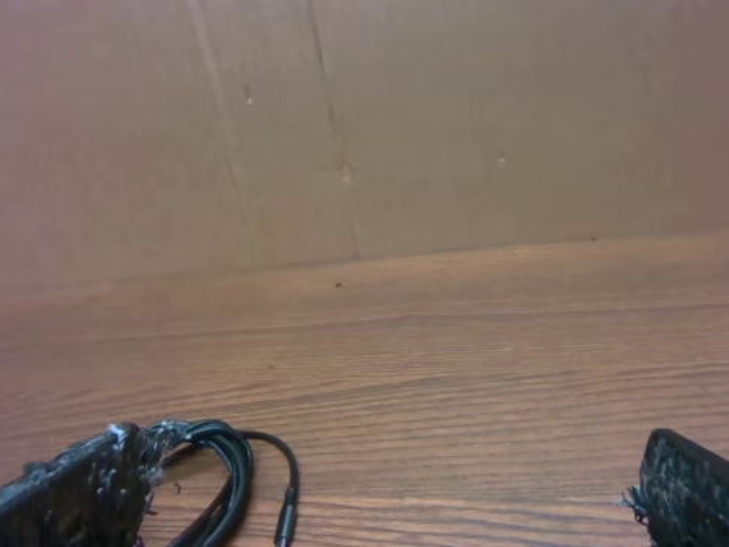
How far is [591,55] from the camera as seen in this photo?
0.51 metres

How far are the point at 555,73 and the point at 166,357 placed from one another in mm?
514

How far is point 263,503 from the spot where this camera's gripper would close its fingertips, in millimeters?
271

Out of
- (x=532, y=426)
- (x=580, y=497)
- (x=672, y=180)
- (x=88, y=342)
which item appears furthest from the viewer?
(x=88, y=342)

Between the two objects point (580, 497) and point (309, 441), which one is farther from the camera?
point (309, 441)

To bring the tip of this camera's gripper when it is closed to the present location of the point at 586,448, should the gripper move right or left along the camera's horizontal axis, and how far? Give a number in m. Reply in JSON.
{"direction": "right", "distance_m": 0.137}

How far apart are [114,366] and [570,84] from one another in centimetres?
57.3

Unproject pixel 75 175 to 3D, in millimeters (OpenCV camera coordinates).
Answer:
(-395, -135, 706)

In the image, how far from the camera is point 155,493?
355 millimetres

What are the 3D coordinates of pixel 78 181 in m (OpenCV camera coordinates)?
(-0.392, -0.127, 0.708)

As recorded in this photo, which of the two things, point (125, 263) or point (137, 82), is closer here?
point (137, 82)

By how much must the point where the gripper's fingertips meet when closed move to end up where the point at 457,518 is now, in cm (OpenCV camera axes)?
(4.8, 11.0, 19.1)

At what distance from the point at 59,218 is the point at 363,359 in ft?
1.79

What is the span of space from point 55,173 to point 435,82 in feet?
1.76

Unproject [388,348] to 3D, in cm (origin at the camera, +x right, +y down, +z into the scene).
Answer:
(2.3, 7.0, 46.2)

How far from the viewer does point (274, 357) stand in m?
0.49

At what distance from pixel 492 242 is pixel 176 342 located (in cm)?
38.9

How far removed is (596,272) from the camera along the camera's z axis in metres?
0.51

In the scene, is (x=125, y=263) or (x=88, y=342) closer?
(x=88, y=342)

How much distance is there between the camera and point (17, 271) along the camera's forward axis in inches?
31.61

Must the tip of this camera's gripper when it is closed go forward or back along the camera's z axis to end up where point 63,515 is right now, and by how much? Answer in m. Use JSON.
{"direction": "back", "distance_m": 0.023}

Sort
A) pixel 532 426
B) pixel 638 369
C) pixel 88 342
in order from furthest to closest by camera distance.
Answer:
pixel 88 342 → pixel 638 369 → pixel 532 426

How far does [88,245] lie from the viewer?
0.75m

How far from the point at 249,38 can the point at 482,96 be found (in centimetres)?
27.5

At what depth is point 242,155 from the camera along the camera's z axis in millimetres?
640

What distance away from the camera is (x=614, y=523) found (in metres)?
0.26

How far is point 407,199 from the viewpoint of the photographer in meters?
0.62
